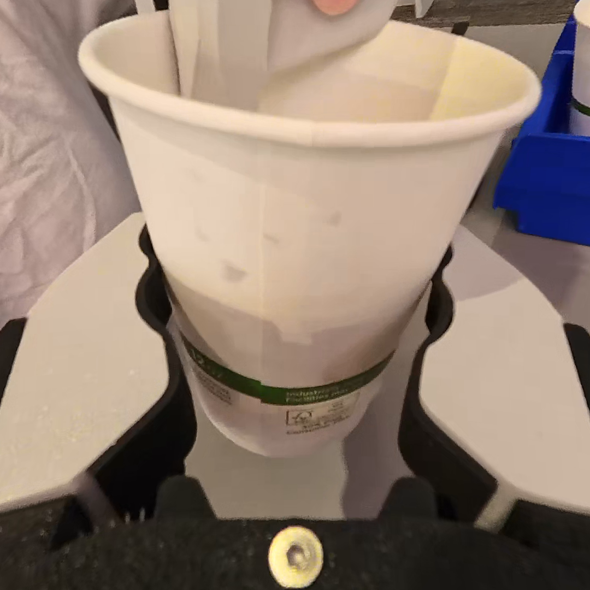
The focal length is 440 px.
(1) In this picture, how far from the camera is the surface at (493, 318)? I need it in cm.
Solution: 8.9 cm
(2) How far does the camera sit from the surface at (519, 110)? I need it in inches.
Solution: 2.6 in
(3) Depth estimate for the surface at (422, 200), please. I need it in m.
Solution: 0.072 m
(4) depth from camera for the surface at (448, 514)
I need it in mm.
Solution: 75 mm
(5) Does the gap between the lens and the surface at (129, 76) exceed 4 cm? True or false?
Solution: True
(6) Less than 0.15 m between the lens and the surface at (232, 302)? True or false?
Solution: True
